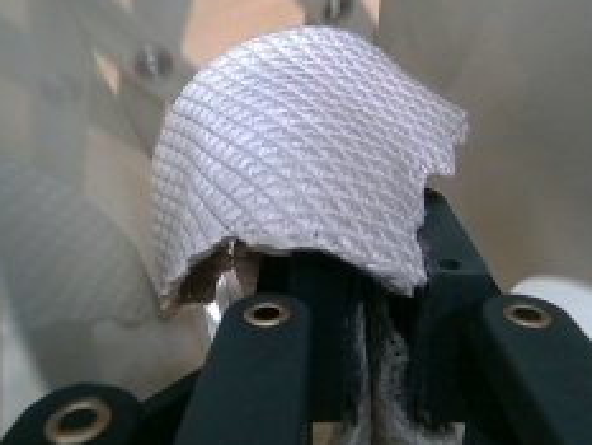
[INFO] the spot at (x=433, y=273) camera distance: 0.08 m.
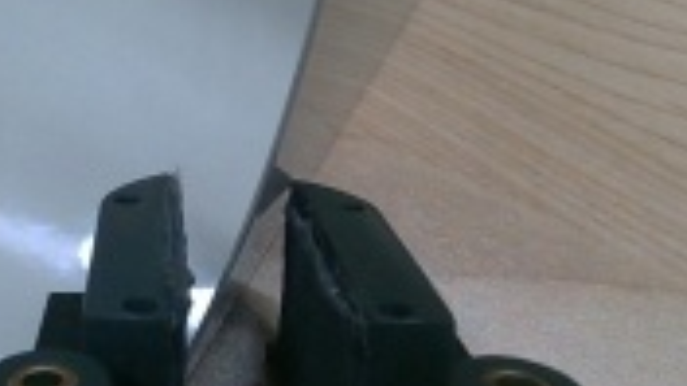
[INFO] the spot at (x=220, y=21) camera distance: 0.14 m.
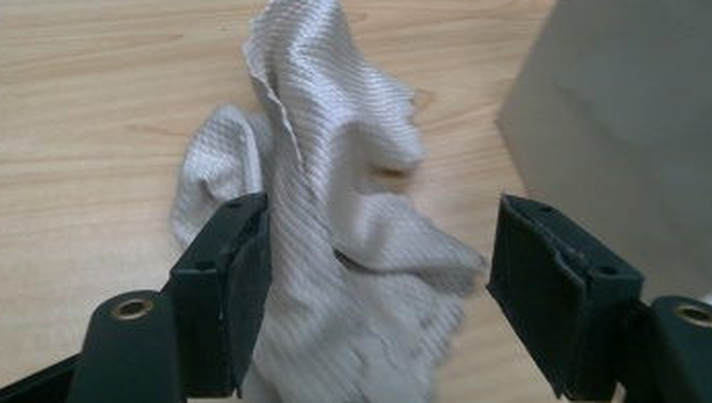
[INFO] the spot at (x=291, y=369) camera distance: 0.13 m.
